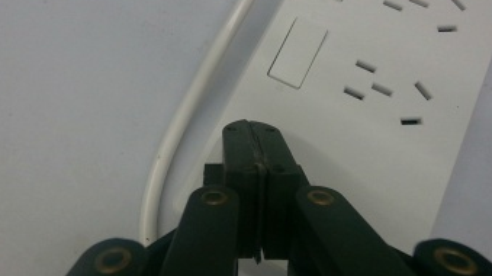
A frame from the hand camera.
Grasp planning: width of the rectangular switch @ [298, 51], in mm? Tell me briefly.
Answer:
A gripper closing on the rectangular switch @ [298, 51] needs an opening of about 13 millimetres.
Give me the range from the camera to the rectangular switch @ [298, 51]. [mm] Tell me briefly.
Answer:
The camera is separated from the rectangular switch @ [298, 51] by 125 millimetres.
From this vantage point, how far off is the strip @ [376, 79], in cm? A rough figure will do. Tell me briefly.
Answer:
The strip @ [376, 79] appears at a camera distance of 12 centimetres.
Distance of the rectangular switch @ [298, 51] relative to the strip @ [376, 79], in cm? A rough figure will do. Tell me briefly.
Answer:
The rectangular switch @ [298, 51] lies at a distance from the strip @ [376, 79] of about 3 centimetres.
